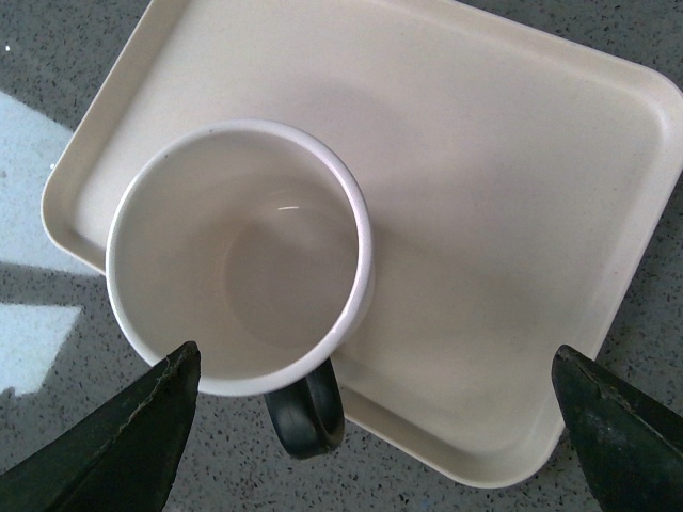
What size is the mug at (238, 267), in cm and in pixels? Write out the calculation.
Actual size ~ 9.2 cm
Edge pixels: (213, 393), (269, 121)
Apparent size = sqrt((269 - 213)**2 + (393 - 121)**2) = 278 px
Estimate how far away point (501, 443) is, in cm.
19.8
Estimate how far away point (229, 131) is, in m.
0.149
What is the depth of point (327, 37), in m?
0.249
